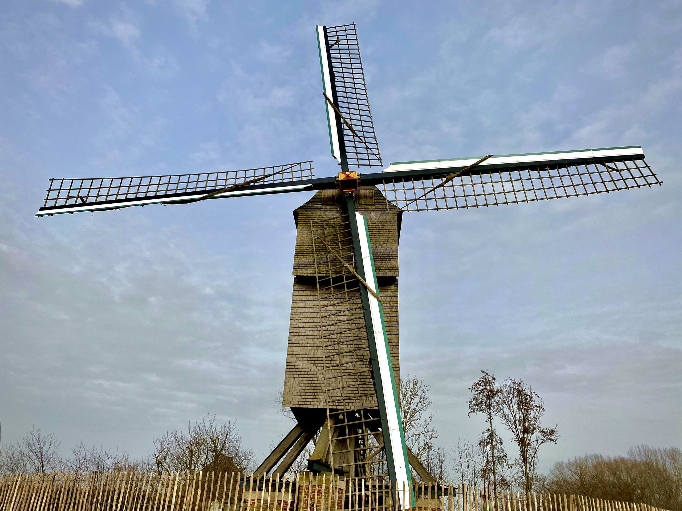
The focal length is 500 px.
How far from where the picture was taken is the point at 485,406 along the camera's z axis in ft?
78.7

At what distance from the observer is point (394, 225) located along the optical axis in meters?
15.0

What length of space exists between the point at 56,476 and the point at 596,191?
49.1 feet

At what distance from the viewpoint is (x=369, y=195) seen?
15188 mm

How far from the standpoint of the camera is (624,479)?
28219 mm

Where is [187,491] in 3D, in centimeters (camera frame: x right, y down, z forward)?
(-315, 485, 1030)

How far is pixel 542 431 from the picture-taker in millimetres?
22281

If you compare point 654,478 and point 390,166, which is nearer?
point 390,166

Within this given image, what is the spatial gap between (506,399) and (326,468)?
14174mm

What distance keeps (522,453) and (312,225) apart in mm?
14931

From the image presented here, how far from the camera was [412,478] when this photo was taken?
11562 millimetres

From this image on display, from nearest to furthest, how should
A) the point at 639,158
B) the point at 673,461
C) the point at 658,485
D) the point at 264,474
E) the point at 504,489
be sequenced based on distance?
the point at 264,474
the point at 639,158
the point at 504,489
the point at 658,485
the point at 673,461

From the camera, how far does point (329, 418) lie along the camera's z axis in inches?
493

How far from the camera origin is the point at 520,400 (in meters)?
23.2

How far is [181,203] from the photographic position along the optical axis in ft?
46.1

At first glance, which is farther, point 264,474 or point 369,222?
point 369,222

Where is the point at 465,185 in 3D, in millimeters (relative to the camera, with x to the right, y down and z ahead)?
(3376, -1907, 13664)

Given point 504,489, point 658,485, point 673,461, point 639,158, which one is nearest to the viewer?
point 639,158

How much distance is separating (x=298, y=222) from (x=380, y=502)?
7800 millimetres

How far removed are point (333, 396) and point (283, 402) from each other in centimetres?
129

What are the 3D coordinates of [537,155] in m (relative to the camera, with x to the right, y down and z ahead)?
(5.39, -2.76, 13.79)

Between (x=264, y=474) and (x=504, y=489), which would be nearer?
(x=264, y=474)

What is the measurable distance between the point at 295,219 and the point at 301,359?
435 centimetres
